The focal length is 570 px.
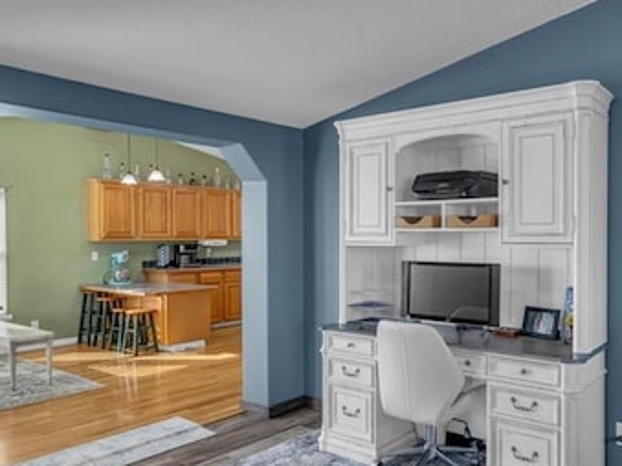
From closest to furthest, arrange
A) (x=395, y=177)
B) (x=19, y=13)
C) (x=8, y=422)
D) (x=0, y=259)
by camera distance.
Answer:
1. (x=19, y=13)
2. (x=395, y=177)
3. (x=8, y=422)
4. (x=0, y=259)

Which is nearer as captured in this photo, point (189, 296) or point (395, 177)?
point (395, 177)

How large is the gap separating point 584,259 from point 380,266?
1564 millimetres

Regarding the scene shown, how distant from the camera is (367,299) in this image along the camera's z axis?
157 inches

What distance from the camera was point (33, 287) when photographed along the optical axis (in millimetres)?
7384

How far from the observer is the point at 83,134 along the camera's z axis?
25.5 feet

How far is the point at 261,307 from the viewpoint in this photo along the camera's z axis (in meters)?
4.51

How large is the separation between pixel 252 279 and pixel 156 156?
4.60 m

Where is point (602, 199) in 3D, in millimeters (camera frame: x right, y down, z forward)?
(1574, -183, 2923)

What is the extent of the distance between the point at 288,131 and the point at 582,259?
258 cm

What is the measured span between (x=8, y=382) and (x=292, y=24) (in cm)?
452

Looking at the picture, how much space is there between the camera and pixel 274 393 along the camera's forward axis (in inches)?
175

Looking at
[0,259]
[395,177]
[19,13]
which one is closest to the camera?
[19,13]

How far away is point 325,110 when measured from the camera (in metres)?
4.35

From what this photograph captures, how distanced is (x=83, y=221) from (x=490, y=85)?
5.95 meters

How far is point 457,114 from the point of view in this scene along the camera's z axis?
320 cm

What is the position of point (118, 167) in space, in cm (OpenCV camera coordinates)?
(-256, -88, 817)

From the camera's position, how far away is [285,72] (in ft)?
12.0

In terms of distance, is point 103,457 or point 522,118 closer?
point 522,118

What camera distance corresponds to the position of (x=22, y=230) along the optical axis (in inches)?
288

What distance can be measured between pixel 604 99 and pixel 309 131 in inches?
93.2

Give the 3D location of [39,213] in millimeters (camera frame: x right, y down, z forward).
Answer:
(-3245, -228, 7433)
